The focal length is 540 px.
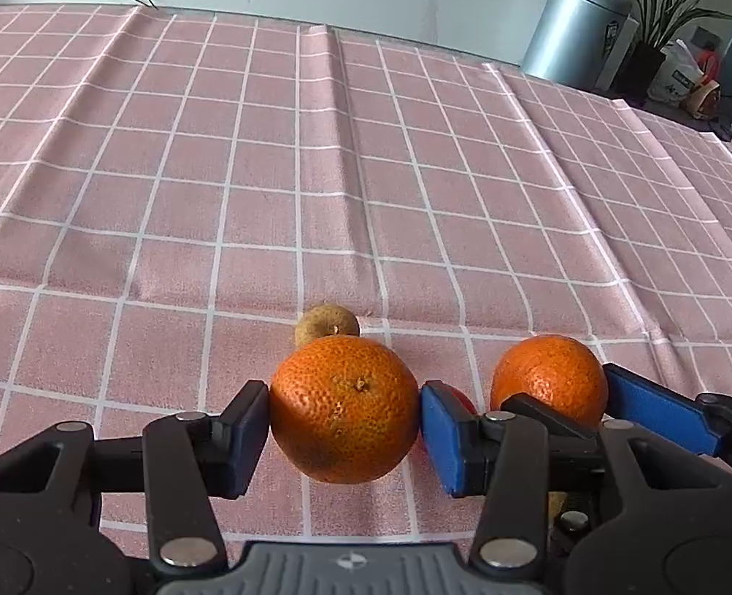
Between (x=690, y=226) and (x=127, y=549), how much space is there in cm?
45.0

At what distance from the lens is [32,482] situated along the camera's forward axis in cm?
7.8

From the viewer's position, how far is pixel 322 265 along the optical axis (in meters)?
0.258

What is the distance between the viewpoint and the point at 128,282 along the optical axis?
22.3 centimetres

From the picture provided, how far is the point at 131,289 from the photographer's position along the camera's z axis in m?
0.221

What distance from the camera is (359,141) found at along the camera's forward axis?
346 millimetres

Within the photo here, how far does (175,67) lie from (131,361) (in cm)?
25.7

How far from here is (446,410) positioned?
124 millimetres

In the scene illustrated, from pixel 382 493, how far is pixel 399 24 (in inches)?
64.09

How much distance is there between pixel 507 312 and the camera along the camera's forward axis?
0.267 m

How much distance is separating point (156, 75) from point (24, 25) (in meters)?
0.167

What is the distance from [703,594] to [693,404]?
129 millimetres

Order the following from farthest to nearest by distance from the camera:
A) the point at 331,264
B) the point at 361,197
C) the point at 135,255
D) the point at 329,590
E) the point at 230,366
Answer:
the point at 361,197
the point at 331,264
the point at 135,255
the point at 230,366
the point at 329,590

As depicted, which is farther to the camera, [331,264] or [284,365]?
[331,264]

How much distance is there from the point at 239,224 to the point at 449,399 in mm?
169

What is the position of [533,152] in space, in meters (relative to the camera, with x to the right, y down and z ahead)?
(0.131, -0.110, 0.398)

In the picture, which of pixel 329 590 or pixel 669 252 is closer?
pixel 329 590

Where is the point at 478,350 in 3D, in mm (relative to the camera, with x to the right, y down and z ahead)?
(52, 25, 249)

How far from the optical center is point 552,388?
0.174 m

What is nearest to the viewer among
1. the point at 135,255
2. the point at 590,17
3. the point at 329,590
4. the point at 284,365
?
the point at 329,590

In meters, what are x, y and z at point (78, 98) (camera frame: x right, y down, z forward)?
(-0.188, -0.128, 0.304)

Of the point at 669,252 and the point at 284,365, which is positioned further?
the point at 669,252

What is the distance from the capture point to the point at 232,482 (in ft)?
0.334
